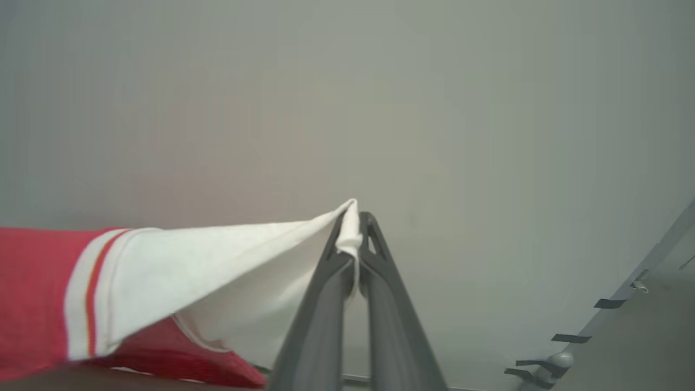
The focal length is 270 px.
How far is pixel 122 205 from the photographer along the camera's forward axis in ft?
1.172

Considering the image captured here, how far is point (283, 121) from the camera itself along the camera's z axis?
28.3 centimetres

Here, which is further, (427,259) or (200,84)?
(427,259)

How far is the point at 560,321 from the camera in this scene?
1.357 feet

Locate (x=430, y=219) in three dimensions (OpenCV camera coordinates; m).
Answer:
(0.105, 0.032, 0.333)

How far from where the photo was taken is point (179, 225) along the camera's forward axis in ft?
1.207

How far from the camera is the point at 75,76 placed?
0.273 meters

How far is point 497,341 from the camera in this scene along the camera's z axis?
448 mm

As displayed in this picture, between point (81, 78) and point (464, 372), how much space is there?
730mm

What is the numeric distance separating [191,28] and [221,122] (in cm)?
9.0

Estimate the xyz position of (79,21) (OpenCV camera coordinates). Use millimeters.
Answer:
(-265, -171, 245)

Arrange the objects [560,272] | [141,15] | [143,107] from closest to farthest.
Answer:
[141,15] < [143,107] < [560,272]

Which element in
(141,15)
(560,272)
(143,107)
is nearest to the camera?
(141,15)

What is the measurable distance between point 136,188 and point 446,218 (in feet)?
1.317

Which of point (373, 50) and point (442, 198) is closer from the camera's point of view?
point (373, 50)

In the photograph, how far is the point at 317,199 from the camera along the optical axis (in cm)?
32.9

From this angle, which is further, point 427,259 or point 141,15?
point 427,259

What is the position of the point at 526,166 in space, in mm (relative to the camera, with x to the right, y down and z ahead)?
(199, -31, 290)

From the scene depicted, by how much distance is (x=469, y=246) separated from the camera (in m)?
0.350

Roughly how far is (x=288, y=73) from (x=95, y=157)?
27.6cm

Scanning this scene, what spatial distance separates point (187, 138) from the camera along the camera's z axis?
30.1 cm

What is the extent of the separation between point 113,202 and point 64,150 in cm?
8.5

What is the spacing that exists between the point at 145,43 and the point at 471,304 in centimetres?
52.5
